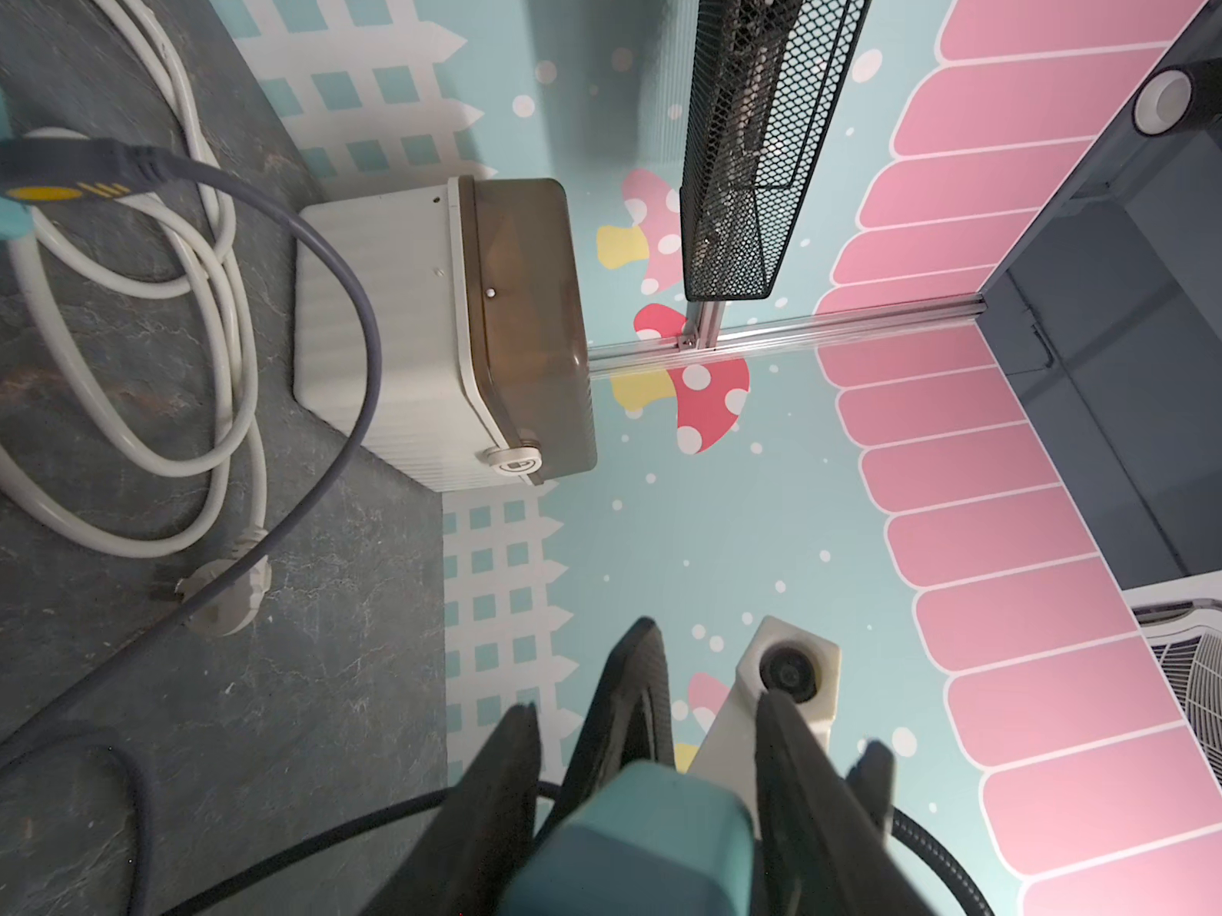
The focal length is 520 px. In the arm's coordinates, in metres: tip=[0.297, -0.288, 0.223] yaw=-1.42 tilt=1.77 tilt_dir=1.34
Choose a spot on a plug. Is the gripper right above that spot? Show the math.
Plug: at (232, 610)
Spot straight below the gripper: (641, 733)
Gap right in the picture ~ -0.125 m
Gap up in the picture ~ 0.133 m
Picture right, in the arm's axes = (cos(yaw), sin(yaw)) = (cos(-1.42), sin(-1.42)) = (0.150, -0.989)
Picture up, in the arm's axes = (-sin(yaw), cos(yaw)) = (0.989, 0.150)
Move = gap right * picture right + gap up * picture up = -0.125 * (0.150, -0.989) + 0.133 * (0.989, 0.150) = (0.113, 0.144) m
New position = tip + move = (0.297, -0.288) + (0.113, 0.144) = (0.410, -0.144) m
Distance to move = sqrt(0.113**2 + 0.144**2) = 0.183 m
Lined up (within 0.02 m)? 0.183 >= 0.02, so no
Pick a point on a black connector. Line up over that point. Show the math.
Black connector: at (89, 161)
Spot straight below the gripper: (641, 733)
Gap right in the picture ~ -0.125 m
Gap up in the picture ~ -0.057 m (measured parallel to the ground, though from here the point appears above the landing spot)
Picture right, in the arm's axes = (cos(yaw), sin(yaw)) = (cos(-1.42), sin(-1.42)) = (0.150, -0.989)
Picture up, in the arm's axes = (-sin(yaw), cos(yaw)) = (0.989, 0.150)
Move = gap right * picture right + gap up * picture up = -0.125 * (0.150, -0.989) + (-0.057) * (0.989, 0.150) = (-0.075, 0.115) m
New position = tip + move = (0.297, -0.288) + (-0.075, 0.115) = (0.222, -0.173) m
Distance to move = sqrt((-0.075)**2 + 0.115**2) = 0.137 m
Already lined up (within 0.02 m)? 0.137 >= 0.02, so no
